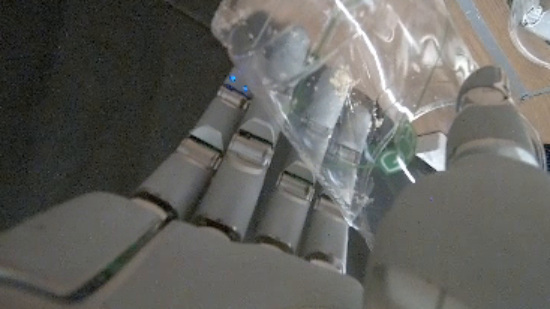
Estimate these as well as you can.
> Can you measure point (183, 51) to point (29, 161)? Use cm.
22.0
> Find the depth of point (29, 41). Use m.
0.389
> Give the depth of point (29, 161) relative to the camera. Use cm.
37.2
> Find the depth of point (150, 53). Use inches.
18.1
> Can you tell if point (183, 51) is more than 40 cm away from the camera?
yep
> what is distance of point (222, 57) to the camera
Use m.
0.522
